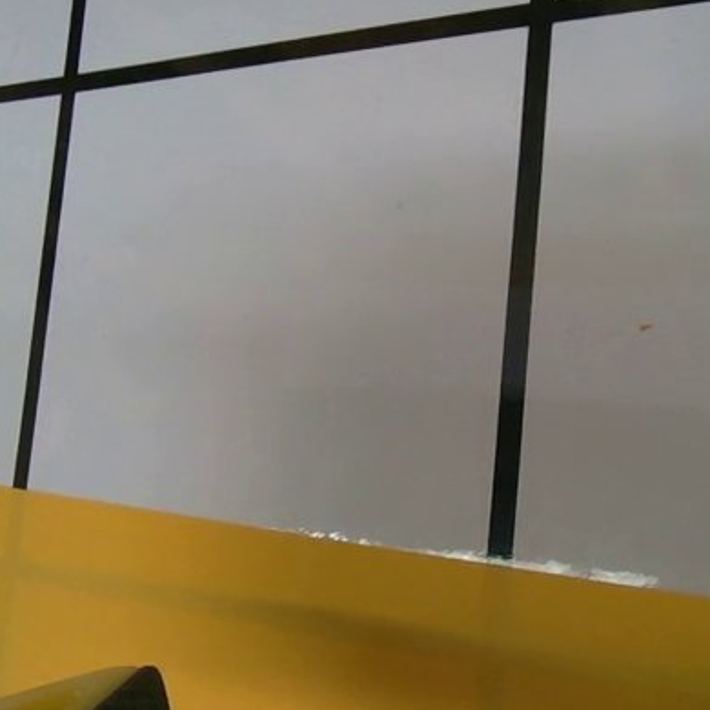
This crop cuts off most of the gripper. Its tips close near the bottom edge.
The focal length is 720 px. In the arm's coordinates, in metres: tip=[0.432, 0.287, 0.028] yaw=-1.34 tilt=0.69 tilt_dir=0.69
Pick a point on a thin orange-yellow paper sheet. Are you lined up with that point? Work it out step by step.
Thin orange-yellow paper sheet: at (383, 705)
Spot straight below the gripper: (492, 679)
Offset right in the image ≈ -0.018 m
Offset up in the image ≈ -0.004 m
Image right, in the arm's axes = (cos(yaw), sin(yaw)) = (cos(-1.34), sin(-1.34)) = (0.229, -0.973)
Image up, in the arm's axes = (-sin(yaw), cos(yaw)) = (0.973, 0.229)
Move = offset right × image right + offset up × image up = -0.018 × (0.229, -0.973) + (-0.004) × (0.973, 0.229) = (-0.008, 0.017) m
Goal = tip + move = (0.432, 0.287) + (-0.008, 0.017) = (0.424, 0.304) m
Length of the move = √((-0.008)² + 0.017²) = 0.019 m
Lined up (within 0.02 m)? 0.019 < 0.02, so yes
